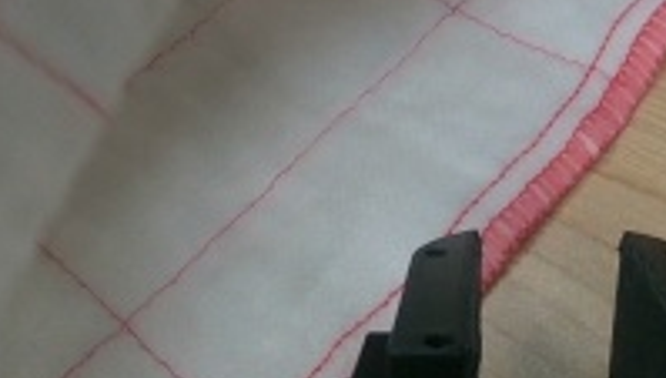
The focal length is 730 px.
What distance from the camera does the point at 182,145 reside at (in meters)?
0.159

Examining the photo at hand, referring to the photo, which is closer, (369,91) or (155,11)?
(369,91)

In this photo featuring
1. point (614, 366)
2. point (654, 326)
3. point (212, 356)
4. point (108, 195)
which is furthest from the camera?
point (108, 195)

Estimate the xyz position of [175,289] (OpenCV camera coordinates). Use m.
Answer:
(-0.028, 0.018, 0.137)

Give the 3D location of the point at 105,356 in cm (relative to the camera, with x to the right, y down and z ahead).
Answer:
(-3.8, 2.9, 13.2)

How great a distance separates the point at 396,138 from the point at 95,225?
0.198ft

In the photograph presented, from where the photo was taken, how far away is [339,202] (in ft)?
0.464

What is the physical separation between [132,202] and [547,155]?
0.081 m

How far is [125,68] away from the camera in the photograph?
177 millimetres

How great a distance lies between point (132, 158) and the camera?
0.160 metres

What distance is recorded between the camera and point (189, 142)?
0.522 ft

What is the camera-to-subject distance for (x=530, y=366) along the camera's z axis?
11.2cm

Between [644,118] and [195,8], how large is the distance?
10.8 cm

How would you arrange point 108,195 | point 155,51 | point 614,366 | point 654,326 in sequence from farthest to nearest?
point 155,51 → point 108,195 → point 614,366 → point 654,326

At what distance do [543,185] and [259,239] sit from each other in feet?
0.177

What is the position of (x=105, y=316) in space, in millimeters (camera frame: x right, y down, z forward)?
(-40, 23, 138)

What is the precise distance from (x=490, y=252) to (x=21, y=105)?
0.104m

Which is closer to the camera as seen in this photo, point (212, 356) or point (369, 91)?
point (212, 356)

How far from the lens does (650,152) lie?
5.19 inches

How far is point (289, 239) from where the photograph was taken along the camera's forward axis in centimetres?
13.9

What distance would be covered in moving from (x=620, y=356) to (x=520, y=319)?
0.093 feet

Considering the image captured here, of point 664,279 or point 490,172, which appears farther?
point 490,172

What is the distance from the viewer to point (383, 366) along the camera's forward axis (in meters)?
0.079
